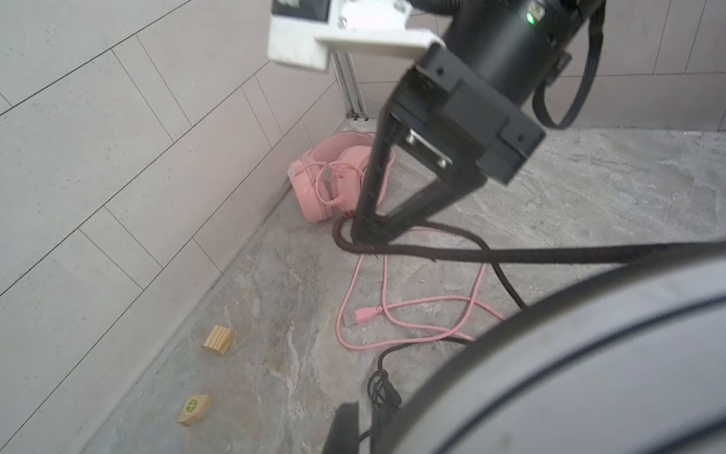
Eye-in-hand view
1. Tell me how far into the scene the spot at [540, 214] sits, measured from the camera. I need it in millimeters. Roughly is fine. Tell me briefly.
513 mm, roughly.
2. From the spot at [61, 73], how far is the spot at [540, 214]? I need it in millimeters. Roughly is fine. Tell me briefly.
Estimated: 606 mm.
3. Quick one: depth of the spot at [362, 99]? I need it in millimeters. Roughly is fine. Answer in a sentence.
It's roughly 857 mm from the lens.
